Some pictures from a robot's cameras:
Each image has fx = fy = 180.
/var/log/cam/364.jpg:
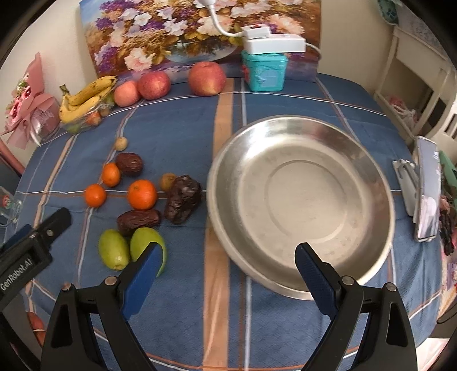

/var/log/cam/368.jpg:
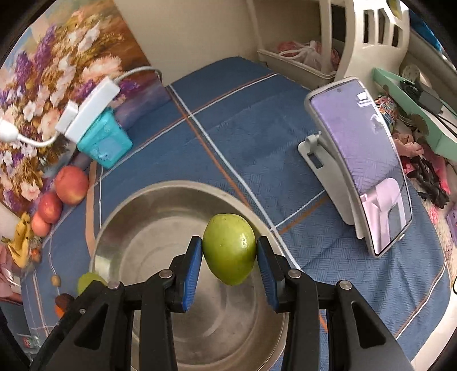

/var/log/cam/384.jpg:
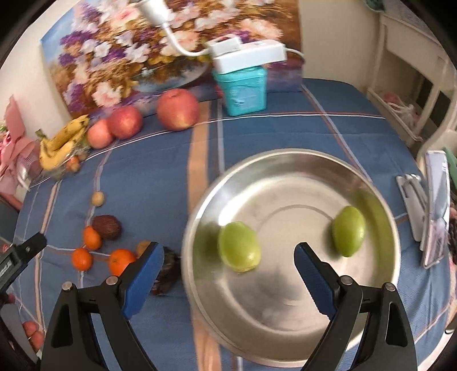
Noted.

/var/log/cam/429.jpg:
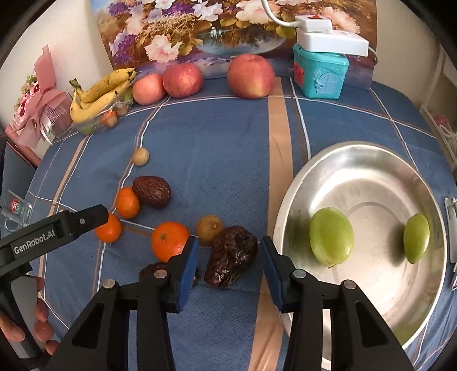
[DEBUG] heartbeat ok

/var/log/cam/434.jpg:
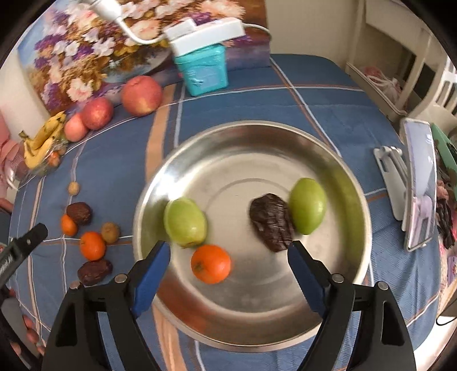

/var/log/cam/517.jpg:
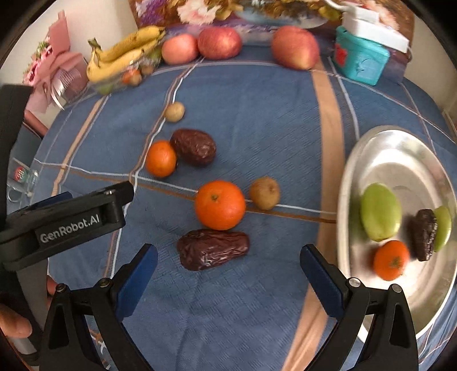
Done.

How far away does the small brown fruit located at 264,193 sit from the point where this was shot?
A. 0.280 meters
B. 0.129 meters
B. 0.129 meters
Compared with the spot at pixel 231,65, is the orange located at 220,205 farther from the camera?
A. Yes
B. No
B. No
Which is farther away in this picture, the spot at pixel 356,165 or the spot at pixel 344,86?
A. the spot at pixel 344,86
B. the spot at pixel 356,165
A. the spot at pixel 344,86
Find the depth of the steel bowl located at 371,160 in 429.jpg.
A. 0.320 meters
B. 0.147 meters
B. 0.147 meters
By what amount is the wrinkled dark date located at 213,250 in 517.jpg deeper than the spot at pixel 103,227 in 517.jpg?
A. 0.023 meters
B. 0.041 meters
B. 0.041 meters
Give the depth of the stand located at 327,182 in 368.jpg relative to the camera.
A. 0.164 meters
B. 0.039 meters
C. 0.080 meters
A. 0.164 meters
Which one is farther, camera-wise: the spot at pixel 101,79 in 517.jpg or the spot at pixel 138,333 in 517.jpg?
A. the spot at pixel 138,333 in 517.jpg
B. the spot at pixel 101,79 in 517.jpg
B. the spot at pixel 101,79 in 517.jpg
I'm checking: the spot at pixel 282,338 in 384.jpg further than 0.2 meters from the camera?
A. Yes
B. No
B. No
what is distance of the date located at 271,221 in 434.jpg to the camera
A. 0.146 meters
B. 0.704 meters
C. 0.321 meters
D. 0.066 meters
A. 0.146 meters
